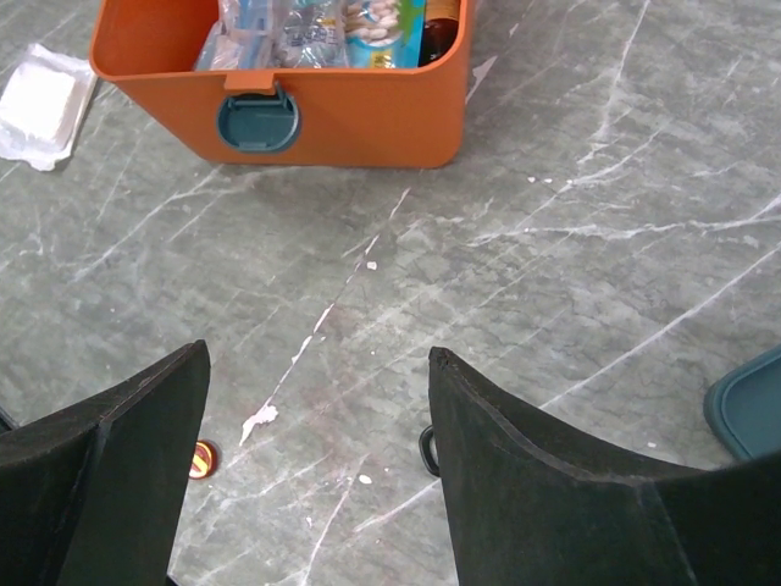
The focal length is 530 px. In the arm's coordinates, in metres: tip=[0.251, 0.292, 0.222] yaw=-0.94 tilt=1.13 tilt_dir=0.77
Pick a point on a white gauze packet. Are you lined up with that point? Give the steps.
White gauze packet: pixel (35, 115)
Going straight down, the gripper lands at: (416, 395)
Gap right in the picture ≈ -0.318 m
Gap up in the picture ≈ 0.240 m
Picture right, in the arm's axes = (cos(yaw), sin(yaw)) = (cos(-0.94), sin(-0.94)) = (0.590, -0.808)
Picture up, in the arm's axes = (-sin(yaw), cos(yaw)) = (0.808, 0.590)
Move = gap right · picture right + gap up · picture up = -0.318 · (0.590, -0.808) + 0.240 · (0.808, 0.590) = (0.006, 0.399) m
Goal = tip + move = (0.251, 0.292) + (0.006, 0.399) = (0.257, 0.691) m
Length of the move = √(0.006² + 0.399²) = 0.399 m
Lined up (within 0.02 m)? 0.399 ≥ 0.02, so no
